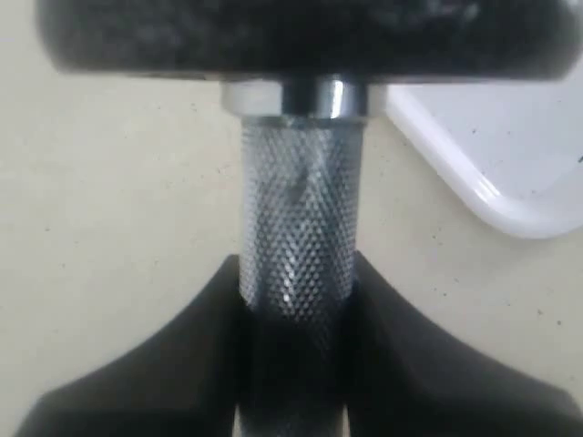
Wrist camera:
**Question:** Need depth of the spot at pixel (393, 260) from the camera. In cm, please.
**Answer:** 21.5

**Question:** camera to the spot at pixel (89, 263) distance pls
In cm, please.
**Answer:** 23.5

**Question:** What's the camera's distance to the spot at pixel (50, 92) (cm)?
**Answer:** 28.2

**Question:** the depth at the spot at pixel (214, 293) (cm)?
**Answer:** 9.9

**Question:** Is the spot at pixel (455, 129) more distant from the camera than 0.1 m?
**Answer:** Yes

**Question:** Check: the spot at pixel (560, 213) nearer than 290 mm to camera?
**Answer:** Yes

